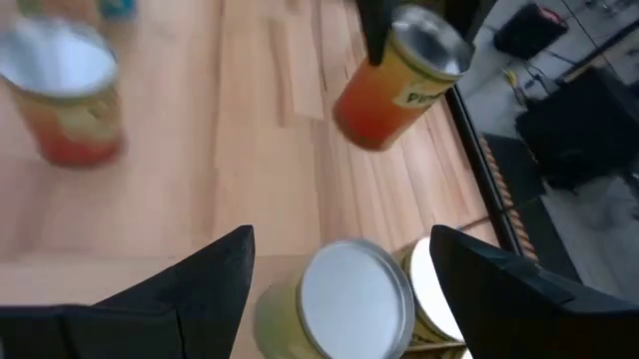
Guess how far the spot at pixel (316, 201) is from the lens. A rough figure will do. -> Depth: 36 cm.
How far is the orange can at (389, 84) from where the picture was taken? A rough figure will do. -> Roughly 24 cm from the viewpoint.
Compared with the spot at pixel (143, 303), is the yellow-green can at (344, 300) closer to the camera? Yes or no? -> No.
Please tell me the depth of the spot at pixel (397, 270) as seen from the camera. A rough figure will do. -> It's about 19 cm away.
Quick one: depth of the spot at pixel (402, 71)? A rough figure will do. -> About 23 cm from the camera.
